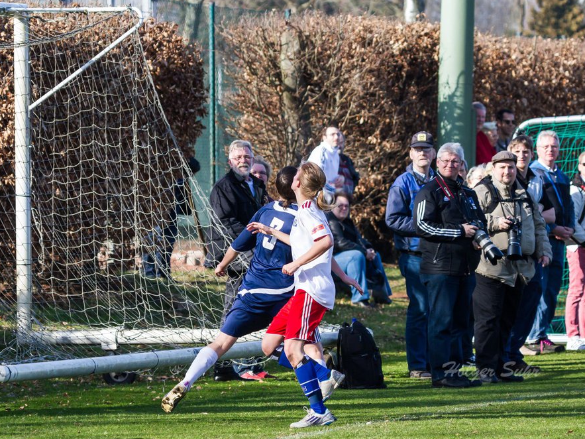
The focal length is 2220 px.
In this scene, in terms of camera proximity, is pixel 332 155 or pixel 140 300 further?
pixel 332 155

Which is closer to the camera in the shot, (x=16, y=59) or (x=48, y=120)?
(x=16, y=59)

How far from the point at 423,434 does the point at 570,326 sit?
9.63 metres

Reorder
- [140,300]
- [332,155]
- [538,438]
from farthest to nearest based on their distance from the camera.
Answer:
[332,155], [140,300], [538,438]

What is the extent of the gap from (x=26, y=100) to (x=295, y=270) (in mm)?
5122

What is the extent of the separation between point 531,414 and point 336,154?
10.5 metres

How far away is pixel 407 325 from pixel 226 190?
2.01 meters

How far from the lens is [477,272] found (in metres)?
19.1

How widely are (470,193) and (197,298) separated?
451 cm

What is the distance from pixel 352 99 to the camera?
3104cm

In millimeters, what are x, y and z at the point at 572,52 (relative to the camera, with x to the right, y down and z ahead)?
(4864, -2892, 38573)

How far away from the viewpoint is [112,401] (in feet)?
56.5

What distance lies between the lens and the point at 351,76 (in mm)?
30873

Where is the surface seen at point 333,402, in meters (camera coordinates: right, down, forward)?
(0.32, 1.41, 17.04)

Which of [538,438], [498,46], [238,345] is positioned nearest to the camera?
[538,438]

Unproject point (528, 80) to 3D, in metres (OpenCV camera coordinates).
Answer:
(3.89, -2.29, 36.69)

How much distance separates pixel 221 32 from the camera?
1260 inches

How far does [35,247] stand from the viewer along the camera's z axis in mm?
22983

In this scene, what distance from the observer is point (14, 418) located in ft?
51.5

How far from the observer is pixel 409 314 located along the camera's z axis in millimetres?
19894

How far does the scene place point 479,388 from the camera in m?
18.6

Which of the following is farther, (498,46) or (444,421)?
(498,46)

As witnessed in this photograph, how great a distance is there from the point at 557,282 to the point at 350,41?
895 cm
